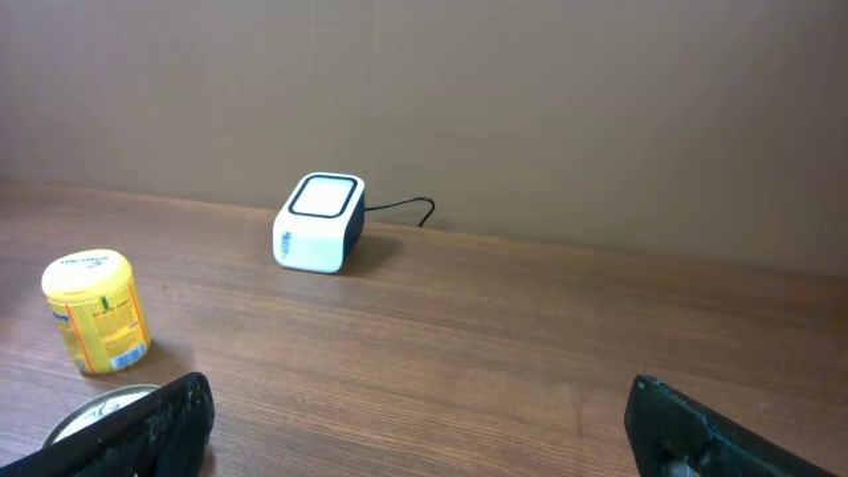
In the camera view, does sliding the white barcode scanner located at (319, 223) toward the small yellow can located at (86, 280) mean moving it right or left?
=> left
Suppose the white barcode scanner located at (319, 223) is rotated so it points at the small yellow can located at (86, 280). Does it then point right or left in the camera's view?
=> left
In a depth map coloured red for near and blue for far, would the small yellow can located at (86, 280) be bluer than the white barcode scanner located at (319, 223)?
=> no
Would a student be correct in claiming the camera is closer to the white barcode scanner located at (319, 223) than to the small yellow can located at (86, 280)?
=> no
